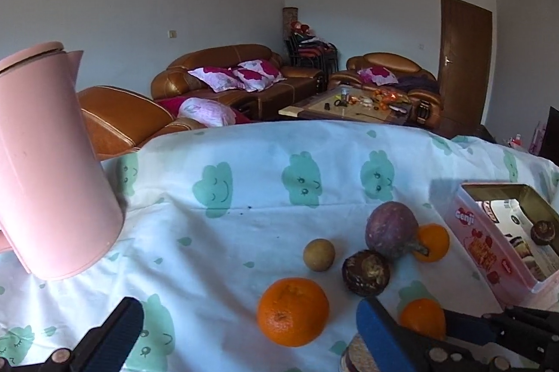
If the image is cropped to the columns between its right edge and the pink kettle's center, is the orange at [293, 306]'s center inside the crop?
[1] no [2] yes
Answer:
2
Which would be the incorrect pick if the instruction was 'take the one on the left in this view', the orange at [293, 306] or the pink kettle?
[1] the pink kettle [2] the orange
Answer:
2
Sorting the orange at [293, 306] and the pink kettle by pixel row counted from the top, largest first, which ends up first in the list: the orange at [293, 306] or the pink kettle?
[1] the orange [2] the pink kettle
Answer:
1
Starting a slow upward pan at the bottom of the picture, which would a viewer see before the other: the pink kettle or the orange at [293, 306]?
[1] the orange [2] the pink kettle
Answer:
1
